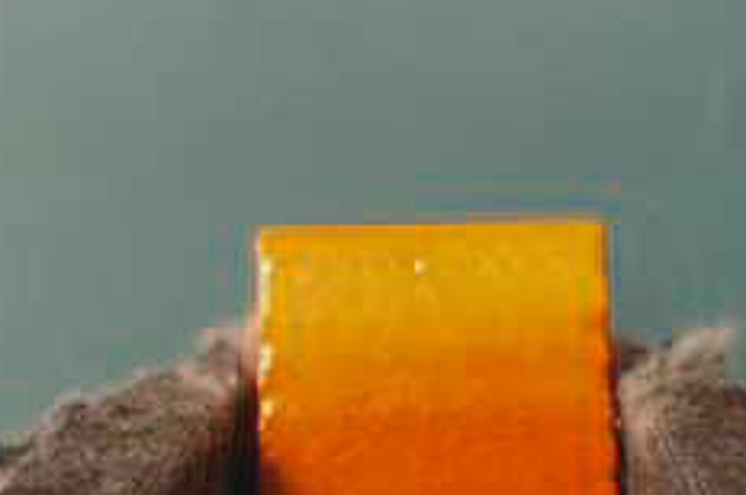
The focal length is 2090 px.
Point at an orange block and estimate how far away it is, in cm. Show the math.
Location: (435, 355)
Opposite edges: (262, 409), (613, 402)
Span in the image = √((613 - 262)² + (409 - 402)²) = 351 px
Real span ≈ 2.5 cm
Distance from the camera = focal length × real span / span in the image = 2090 × 2.5 / 351 = 14.9 cm
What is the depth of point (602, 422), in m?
0.14
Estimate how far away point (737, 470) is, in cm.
11.7
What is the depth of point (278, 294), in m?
0.15
